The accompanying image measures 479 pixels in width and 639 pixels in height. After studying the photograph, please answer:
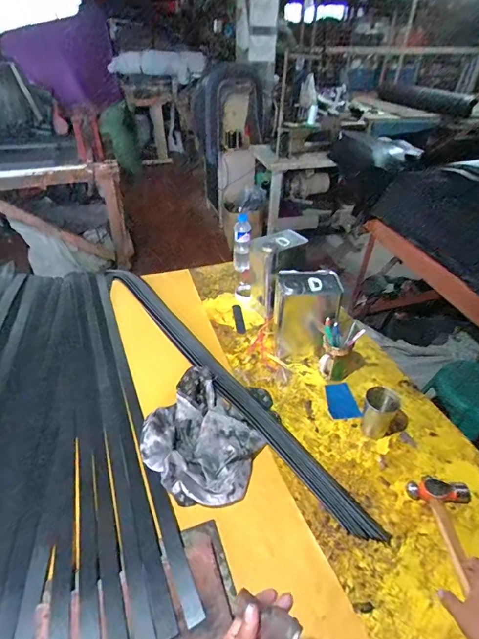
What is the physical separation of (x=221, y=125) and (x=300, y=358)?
2.151 meters

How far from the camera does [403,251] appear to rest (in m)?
1.545

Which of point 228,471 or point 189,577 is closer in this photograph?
point 189,577

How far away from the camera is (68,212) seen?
7.419 ft

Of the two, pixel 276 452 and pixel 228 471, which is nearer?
pixel 228 471

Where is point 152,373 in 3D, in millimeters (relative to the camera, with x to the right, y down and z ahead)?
(-222, 137, 938)

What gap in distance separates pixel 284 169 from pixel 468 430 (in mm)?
1819

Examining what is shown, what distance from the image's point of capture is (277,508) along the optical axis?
0.699 m

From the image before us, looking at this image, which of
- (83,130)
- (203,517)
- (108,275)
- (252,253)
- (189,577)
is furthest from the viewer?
(83,130)

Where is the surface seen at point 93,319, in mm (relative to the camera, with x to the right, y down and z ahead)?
(-433, -1, 1094)

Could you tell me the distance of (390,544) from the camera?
0.653m

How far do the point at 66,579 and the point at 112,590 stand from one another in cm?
7.8

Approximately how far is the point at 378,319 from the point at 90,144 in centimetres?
186.7

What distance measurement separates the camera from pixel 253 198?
8.467 ft

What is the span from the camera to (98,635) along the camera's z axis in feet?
1.752

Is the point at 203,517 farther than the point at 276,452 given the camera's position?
No

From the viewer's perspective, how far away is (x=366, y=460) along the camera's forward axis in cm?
77.2

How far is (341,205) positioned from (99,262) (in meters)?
1.750

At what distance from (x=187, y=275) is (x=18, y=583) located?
95.1 cm

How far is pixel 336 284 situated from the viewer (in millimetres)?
924

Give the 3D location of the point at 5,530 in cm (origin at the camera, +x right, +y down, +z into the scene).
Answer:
(-39.2, 35.3, 61.7)

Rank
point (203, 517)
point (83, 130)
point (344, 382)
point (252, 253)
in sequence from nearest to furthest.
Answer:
point (203, 517) < point (344, 382) < point (252, 253) < point (83, 130)

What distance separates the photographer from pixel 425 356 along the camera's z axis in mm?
1624
